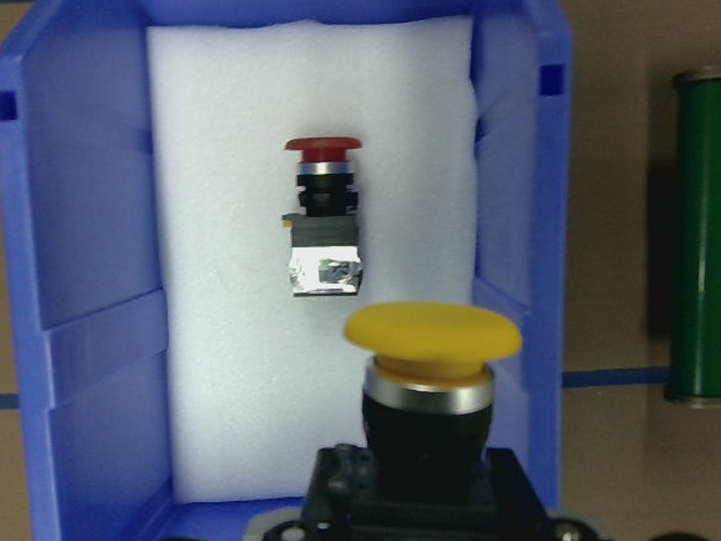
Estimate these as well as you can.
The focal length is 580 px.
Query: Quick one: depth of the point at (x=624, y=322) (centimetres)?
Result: Estimated at 34.0cm.
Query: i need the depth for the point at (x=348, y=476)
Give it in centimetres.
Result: Depth: 13.2cm.
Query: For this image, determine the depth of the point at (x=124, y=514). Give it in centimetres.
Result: About 28.2cm.
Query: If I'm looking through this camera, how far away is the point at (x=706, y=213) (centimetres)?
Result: Around 28.8cm.
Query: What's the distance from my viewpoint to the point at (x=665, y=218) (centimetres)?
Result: Roughly 33.0cm from the viewpoint.
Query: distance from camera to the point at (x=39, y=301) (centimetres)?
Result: Depth: 22.5cm.
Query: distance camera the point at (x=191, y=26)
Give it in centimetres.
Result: Around 30.6cm.
